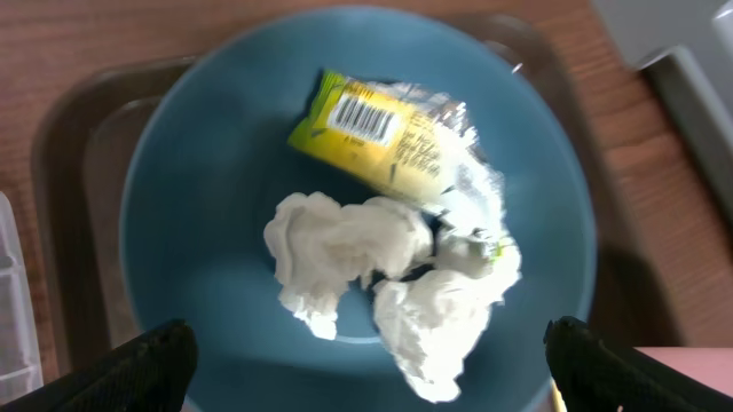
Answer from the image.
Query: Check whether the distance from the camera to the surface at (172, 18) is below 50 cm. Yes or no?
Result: yes
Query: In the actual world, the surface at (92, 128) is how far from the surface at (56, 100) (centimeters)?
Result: It comes to 2.5 cm.
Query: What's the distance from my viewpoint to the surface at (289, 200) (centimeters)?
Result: About 15.7 cm from the camera.
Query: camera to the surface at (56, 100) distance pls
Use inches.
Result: 7.6 in from the camera.
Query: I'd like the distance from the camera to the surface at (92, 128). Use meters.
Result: It's roughly 0.191 m from the lens.
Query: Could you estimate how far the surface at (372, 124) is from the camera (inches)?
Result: The depth is 6.8 in.
